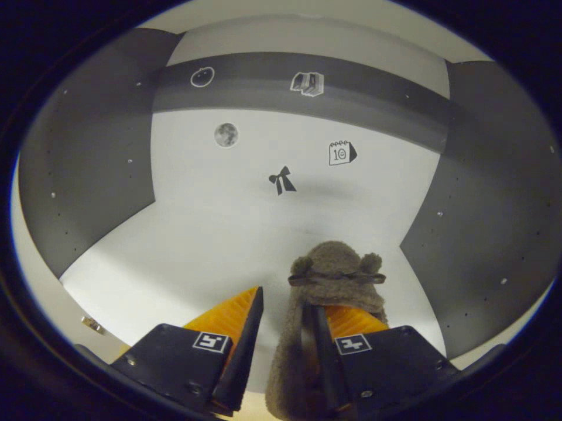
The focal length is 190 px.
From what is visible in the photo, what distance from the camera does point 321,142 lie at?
0.238 m

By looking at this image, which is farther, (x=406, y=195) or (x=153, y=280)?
(x=406, y=195)

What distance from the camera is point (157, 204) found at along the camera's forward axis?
0.328m

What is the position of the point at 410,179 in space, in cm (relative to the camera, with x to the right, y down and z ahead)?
(19.9, -5.7, 23.6)

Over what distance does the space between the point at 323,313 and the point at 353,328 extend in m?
0.023

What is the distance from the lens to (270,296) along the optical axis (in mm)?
191

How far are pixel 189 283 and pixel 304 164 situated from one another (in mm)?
234

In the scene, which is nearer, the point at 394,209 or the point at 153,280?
the point at 153,280

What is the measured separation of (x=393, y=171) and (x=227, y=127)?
0.843 ft

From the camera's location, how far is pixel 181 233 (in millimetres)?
273

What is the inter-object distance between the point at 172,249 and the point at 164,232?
5.3 cm

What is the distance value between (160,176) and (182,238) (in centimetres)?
15.4

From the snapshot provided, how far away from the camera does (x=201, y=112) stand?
0.237m

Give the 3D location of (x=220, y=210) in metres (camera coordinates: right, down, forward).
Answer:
(-0.106, -0.001, 0.319)

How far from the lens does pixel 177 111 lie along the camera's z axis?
23.7 centimetres

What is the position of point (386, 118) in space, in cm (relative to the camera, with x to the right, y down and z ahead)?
(14.5, -14.8, 20.1)

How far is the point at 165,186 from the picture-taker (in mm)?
311

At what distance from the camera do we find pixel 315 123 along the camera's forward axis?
0.227 meters

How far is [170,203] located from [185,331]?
33.0cm

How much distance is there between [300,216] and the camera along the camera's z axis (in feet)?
0.984

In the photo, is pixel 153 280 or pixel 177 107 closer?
pixel 153 280
